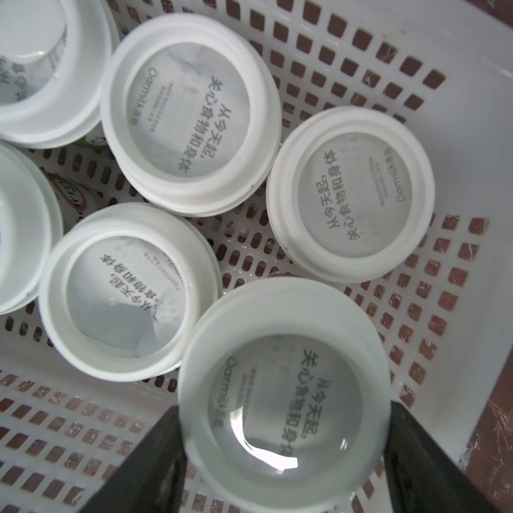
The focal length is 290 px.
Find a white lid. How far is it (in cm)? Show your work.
Location: (190, 102)
Endpoints: (120, 165), (262, 61)
Apparent span = √((262 - 120)² + (165 - 61)²) = 176 px
True span ≈ 6.6 cm
Distance = focal length · true span / apparent span = 290 · 6.6 / 176 = 10.9 cm
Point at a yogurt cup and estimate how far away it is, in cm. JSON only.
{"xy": [131, 284], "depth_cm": 12.5}
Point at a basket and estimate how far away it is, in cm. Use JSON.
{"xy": [8, 433], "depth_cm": 15.8}
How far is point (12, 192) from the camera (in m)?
0.113
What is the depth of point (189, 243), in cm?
11.9
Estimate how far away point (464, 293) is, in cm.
11.5
